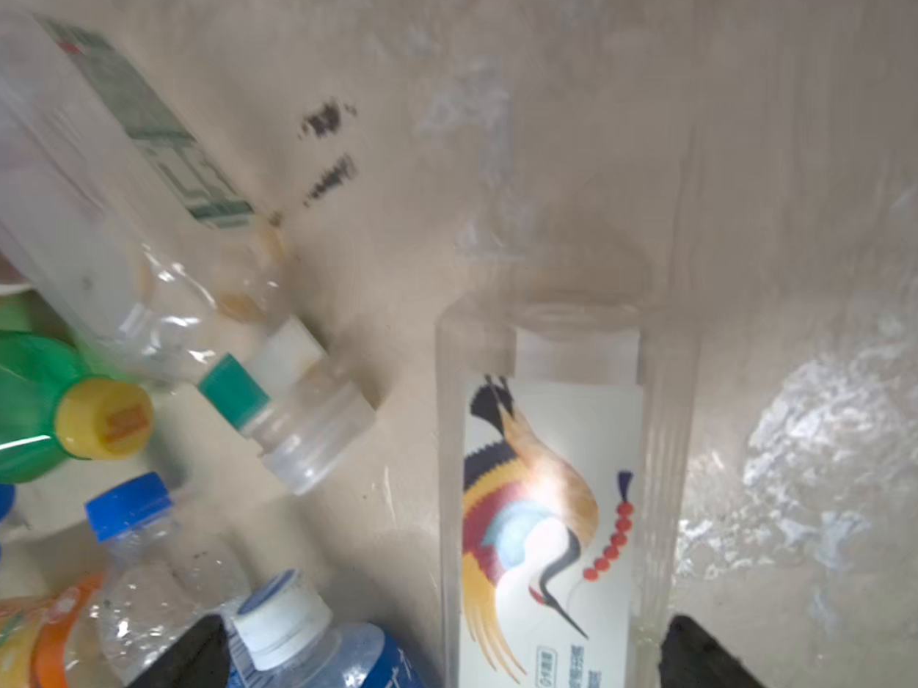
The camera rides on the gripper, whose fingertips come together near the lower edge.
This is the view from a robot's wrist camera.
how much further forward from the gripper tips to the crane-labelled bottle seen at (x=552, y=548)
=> 35 mm.
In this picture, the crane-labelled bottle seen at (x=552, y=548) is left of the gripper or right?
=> Right.
